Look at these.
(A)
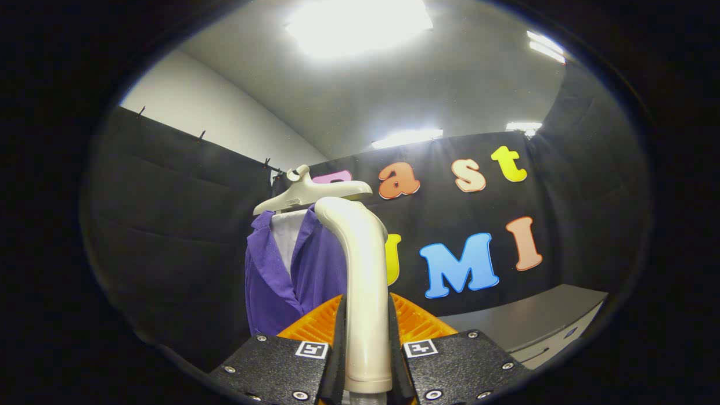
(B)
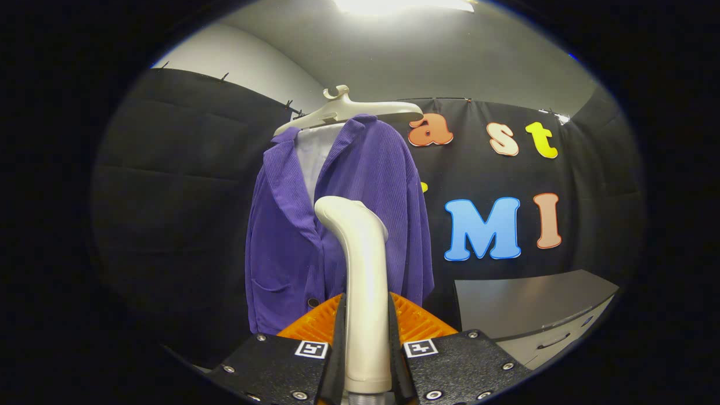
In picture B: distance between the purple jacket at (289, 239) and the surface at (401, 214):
190mm
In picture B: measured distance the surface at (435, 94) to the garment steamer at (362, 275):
3062mm
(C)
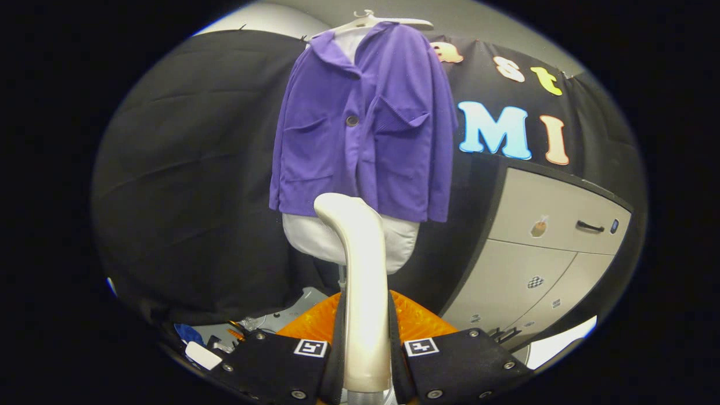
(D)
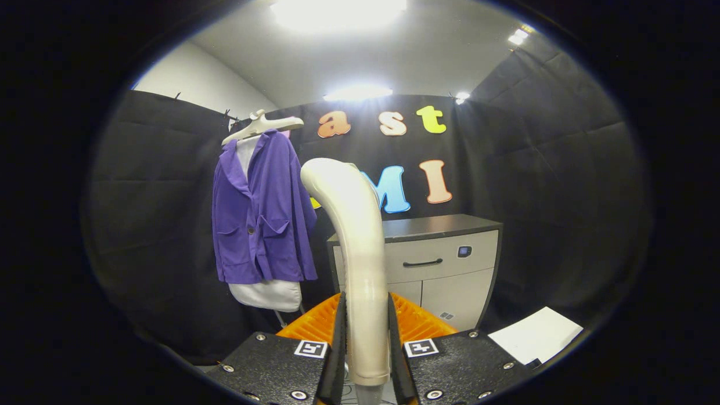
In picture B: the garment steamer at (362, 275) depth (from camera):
119mm
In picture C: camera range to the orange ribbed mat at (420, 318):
88mm
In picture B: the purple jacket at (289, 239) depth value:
301mm
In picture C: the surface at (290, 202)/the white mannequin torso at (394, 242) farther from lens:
the surface at (290, 202)
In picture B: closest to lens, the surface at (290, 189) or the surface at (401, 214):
the surface at (401, 214)
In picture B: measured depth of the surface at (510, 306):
242mm
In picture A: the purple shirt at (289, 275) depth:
371mm
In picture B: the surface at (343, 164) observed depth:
303mm
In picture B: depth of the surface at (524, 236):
568mm
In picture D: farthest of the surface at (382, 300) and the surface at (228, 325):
the surface at (228, 325)
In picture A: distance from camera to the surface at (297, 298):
327mm
